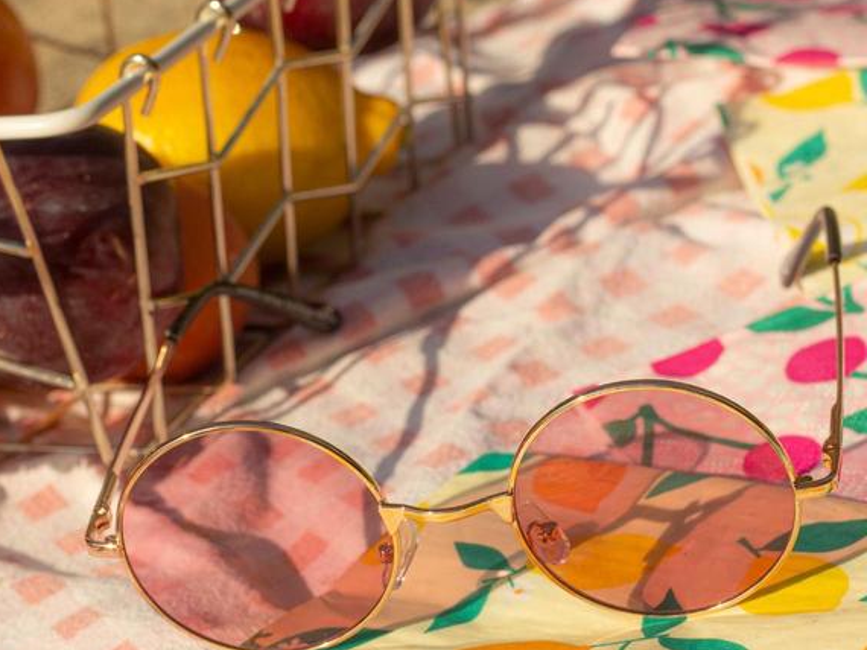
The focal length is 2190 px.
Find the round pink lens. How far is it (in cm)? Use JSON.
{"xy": [654, 500], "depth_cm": 42.1}
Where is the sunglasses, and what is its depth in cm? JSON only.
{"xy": [562, 506], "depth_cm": 41.8}
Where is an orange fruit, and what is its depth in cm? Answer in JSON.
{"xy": [203, 274], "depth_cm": 49.5}
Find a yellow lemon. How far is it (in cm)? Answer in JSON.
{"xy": [259, 133], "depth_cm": 53.7}
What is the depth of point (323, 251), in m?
0.576
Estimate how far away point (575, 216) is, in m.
0.566
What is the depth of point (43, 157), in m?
0.462
